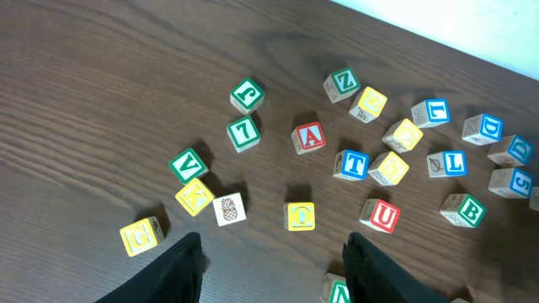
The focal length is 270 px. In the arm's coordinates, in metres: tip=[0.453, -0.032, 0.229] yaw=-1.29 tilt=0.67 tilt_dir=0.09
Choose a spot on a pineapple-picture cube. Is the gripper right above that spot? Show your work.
Pineapple-picture cube: at (227, 204)
Where the gripper would land: (242, 220)
Error right in the picture ≈ -0.015 m
Error up in the picture ≈ 0.016 m
Picture right, in the arm's axes = (cos(yaw), sin(yaw)) = (cos(-1.29), sin(-1.29)) = (0.277, -0.961)
Picture up, in the arm's axes = (-sin(yaw), cos(yaw)) = (0.961, 0.277)
Move = error right · picture right + error up · picture up = -0.015 · (0.277, -0.961) + 0.016 · (0.961, 0.277) = (0.011, 0.019) m
Target = tip + move = (0.453, -0.032) + (0.011, 0.019) = (0.464, -0.013) m
Distance to move = √(0.011² + 0.019²) = 0.022 m
Lined up (within 0.02 m)? 0.022 ≥ 0.02, so no
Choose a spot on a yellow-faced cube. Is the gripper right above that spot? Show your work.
Yellow-faced cube: at (195, 196)
Where the gripper would land: (242, 220)
Error right in the picture ≈ -0.049 m
Error up in the picture ≈ 0.024 m
Picture right, in the arm's axes = (cos(yaw), sin(yaw)) = (cos(-1.29), sin(-1.29)) = (0.277, -0.961)
Picture up, in the arm's axes = (-sin(yaw), cos(yaw)) = (0.961, 0.277)
Move = error right · picture right + error up · picture up = -0.049 · (0.277, -0.961) + 0.024 · (0.961, 0.277) = (0.009, 0.054) m
Target = tip + move = (0.453, -0.032) + (0.009, 0.054) = (0.462, 0.022) m
Distance to move = √(0.009² + 0.054²) = 0.055 m
Lined up (within 0.02 m)? 0.055 ≥ 0.02, so no
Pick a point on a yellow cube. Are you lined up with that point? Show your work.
Yellow cube: at (401, 138)
Where the gripper would land: (242, 220)
Error right in the picture ≈ 0.189 m
Error up in the picture ≈ 0.097 m
Picture right, in the arm's axes = (cos(yaw), sin(yaw)) = (cos(-1.29), sin(-1.29)) = (0.277, -0.961)
Picture up, in the arm's axes = (-sin(yaw), cos(yaw)) = (0.961, 0.277)
Move = error right · picture right + error up · picture up = 0.189 · (0.277, -0.961) + 0.097 · (0.961, 0.277) = (0.146, -0.155) m
Target = tip + move = (0.453, -0.032) + (0.146, -0.155) = (0.599, -0.187) m
Distance to move = √(0.146² + (-0.155)²) = 0.213 m
Lined up (within 0.02 m)? 0.213 ≥ 0.02, so no
